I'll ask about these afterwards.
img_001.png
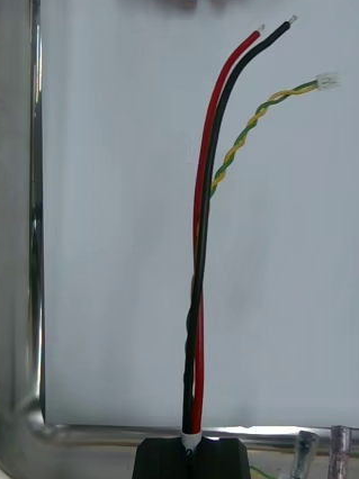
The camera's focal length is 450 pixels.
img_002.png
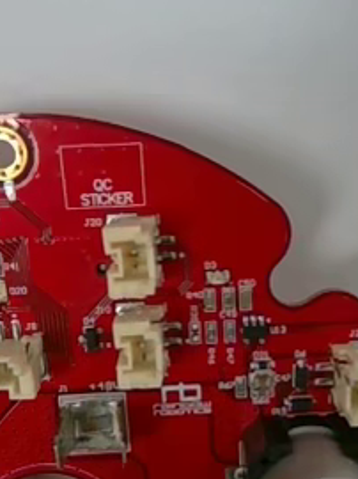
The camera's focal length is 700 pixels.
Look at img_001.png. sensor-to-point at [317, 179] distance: 7.9 inches
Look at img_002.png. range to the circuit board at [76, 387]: 3.5 inches
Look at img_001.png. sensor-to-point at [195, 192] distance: 7.9 inches
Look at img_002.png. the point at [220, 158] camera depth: 3.7 inches
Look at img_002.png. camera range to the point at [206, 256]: 3.4 inches
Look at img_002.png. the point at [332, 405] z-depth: 3.6 inches
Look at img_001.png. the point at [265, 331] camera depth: 8.4 inches
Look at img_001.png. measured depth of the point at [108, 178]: 7.9 inches
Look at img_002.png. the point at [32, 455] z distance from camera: 3.6 inches
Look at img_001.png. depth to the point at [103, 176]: 7.9 inches
